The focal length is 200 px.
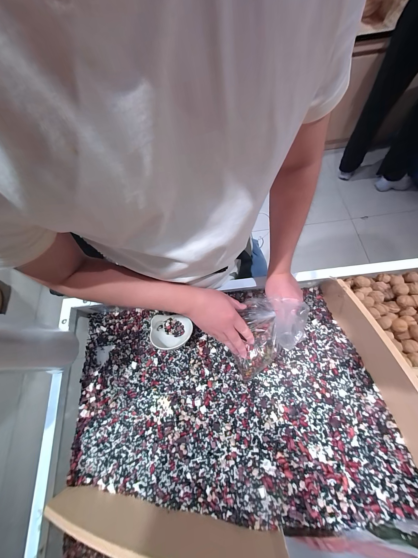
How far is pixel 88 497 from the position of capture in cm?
57.3

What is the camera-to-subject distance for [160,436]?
0.437 meters

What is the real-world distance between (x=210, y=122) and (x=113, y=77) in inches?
3.41

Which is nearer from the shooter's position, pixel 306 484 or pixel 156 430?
pixel 306 484

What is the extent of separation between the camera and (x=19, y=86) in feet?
0.447

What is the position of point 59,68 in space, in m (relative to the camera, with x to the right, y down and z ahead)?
(-0.100, -0.140, 0.135)

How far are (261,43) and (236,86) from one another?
3.1 cm

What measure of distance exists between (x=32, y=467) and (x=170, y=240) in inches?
66.57

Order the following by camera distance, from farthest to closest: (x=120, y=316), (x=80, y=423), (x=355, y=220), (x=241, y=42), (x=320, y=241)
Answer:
(x=320, y=241)
(x=355, y=220)
(x=120, y=316)
(x=80, y=423)
(x=241, y=42)

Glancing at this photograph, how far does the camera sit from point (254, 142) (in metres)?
0.222

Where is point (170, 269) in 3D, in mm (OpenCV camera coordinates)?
(-64, -15, 341)

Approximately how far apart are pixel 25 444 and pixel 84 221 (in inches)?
63.62

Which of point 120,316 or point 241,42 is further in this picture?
point 120,316

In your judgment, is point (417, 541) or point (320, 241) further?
point (320, 241)

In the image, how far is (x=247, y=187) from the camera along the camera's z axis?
26.7 centimetres

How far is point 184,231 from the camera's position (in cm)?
29.2

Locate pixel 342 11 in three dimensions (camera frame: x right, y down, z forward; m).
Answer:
(0.111, -0.222, 0.168)

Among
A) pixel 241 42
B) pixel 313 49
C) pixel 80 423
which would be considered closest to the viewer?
pixel 241 42

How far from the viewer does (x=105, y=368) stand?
561mm

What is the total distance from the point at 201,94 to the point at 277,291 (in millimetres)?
387

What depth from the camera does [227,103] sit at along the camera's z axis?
0.618 feet

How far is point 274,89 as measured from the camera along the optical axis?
19.2cm
